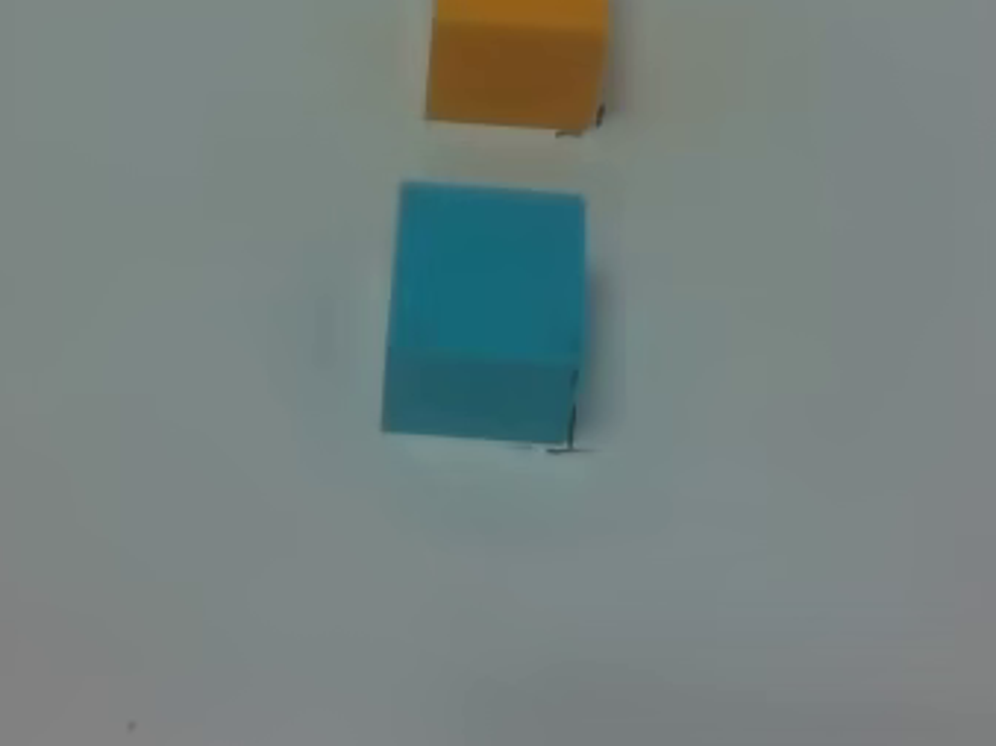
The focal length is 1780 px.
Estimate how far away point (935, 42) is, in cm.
46.2
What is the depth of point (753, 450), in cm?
39.7
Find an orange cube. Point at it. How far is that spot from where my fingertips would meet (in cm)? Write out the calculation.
Where the fingertips would meet: at (434, 606), depth ≈ 12.0 cm
Orange cube: at (515, 4), depth ≈ 41.1 cm
Ahead = object depth - fingertip depth = 41.1 - 12.0 = 29.1 cm
Right of the fingertips ≈ 2.5 cm
Down from the fingertips ≈ -6.6 cm
Total distance = √(ahead² + right² + down²) = √(29.1² + 2.5² + (-6.6)²) = 29.9 cm
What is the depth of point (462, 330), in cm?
36.5
